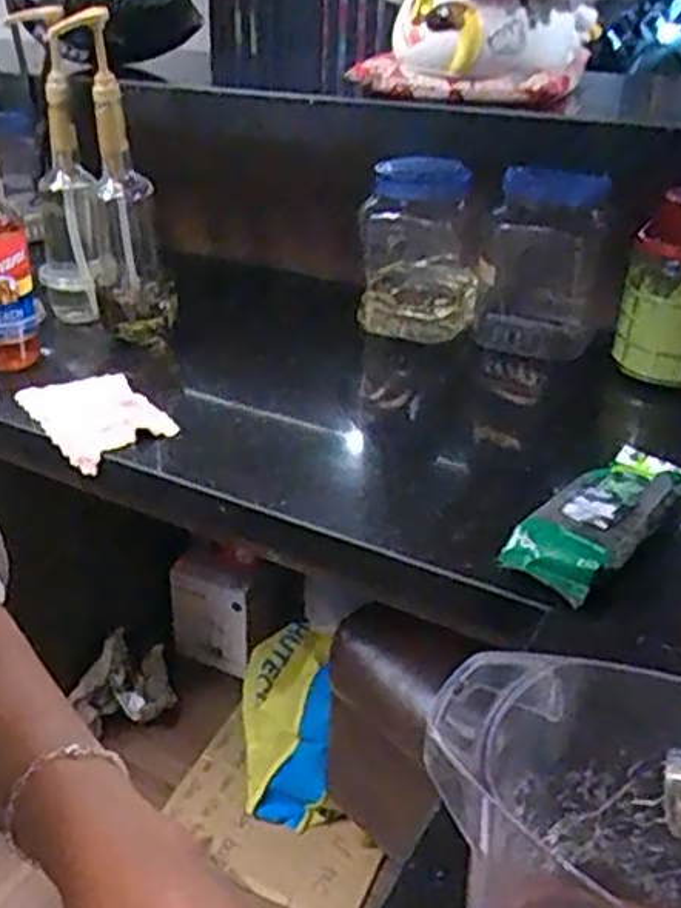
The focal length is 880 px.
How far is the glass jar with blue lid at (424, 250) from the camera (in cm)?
113.6
